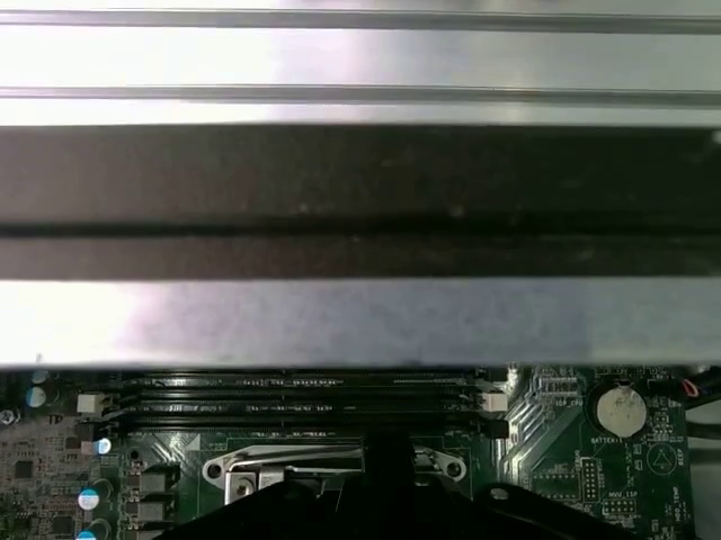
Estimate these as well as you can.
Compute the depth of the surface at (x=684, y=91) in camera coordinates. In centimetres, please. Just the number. 21.9
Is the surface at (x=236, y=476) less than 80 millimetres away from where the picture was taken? No.
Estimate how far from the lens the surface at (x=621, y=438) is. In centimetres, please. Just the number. 17.9
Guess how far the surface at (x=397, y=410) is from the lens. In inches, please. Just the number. 6.9
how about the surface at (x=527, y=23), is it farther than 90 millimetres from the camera Yes.
